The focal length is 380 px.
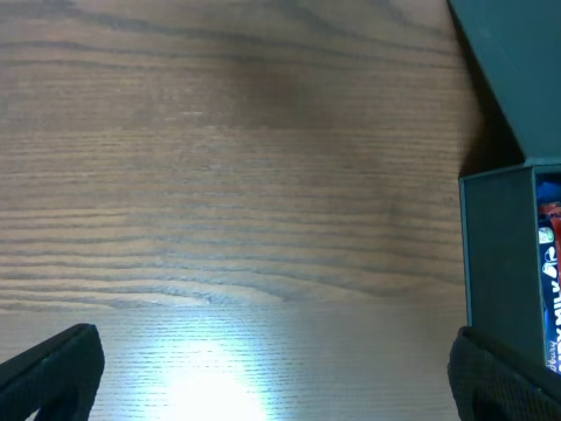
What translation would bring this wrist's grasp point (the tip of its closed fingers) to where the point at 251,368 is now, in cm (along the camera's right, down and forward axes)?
(-2.1, 9.5, 21.3)

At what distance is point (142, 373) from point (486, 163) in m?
0.34

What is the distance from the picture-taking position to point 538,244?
247mm

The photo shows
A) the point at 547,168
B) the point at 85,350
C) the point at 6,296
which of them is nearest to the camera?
the point at 85,350

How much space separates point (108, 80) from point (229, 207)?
0.14 metres

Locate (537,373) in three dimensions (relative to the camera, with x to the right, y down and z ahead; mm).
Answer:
(46, 29, 68)

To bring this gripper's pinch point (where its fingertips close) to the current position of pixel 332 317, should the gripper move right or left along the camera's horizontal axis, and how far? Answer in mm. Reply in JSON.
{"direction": "right", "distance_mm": 46}

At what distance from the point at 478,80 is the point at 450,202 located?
110mm

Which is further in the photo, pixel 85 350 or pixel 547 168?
pixel 547 168

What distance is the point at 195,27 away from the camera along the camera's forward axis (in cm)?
31.2

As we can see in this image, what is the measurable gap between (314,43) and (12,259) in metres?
0.30

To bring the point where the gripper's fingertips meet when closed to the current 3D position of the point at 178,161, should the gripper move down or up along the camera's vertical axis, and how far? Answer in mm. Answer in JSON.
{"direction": "up", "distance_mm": 73}

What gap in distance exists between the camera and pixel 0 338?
292mm

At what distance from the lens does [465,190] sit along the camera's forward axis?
1.057 ft

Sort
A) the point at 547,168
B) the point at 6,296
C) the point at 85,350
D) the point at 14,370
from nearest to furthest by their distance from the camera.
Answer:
the point at 14,370
the point at 85,350
the point at 547,168
the point at 6,296

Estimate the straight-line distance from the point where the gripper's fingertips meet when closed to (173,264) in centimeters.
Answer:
22.6

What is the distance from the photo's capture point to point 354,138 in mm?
321

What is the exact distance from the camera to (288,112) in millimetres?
316

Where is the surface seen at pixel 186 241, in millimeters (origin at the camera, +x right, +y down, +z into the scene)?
(-76, 25, 307)

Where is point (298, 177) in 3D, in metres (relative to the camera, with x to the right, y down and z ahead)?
(0.015, -0.028, 0.316)

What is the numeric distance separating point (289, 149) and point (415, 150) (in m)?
0.11

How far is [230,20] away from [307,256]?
0.678 feet

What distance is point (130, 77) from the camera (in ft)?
1.00

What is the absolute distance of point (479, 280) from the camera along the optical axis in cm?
30.9

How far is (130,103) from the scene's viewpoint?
306 millimetres

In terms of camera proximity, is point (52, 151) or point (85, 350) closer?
point (85, 350)

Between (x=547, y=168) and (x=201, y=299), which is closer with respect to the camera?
(x=547, y=168)
